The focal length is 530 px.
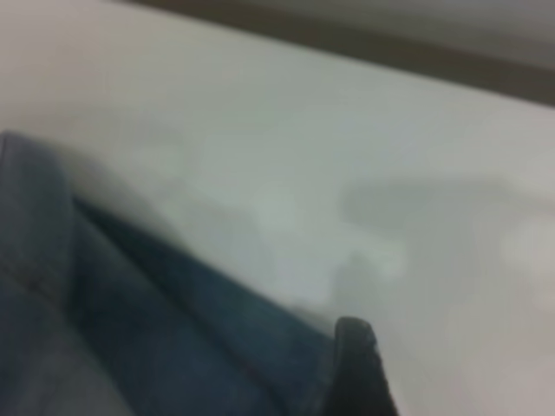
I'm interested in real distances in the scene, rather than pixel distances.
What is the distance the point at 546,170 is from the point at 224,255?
19.9 centimetres

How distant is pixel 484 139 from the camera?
1.052ft

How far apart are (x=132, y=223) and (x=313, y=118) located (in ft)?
0.428

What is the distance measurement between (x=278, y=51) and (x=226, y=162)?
0.079 meters

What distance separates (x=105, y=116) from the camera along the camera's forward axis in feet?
1.101

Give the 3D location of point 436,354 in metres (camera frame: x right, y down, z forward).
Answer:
(0.094, 0.081, 0.304)

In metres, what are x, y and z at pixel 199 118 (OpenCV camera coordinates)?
(-0.047, -0.060, 0.333)

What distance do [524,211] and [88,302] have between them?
0.265 meters

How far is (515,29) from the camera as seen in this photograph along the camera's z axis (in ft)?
1.116

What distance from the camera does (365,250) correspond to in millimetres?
314

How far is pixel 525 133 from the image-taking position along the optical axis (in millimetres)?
320

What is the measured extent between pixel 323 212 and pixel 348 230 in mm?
19

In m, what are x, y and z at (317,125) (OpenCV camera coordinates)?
(0.028, -0.055, 0.328)

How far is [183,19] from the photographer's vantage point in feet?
1.132

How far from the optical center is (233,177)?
1.069 ft

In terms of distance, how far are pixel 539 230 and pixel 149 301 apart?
0.771 feet

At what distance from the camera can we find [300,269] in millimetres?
314

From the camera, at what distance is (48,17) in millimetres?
347
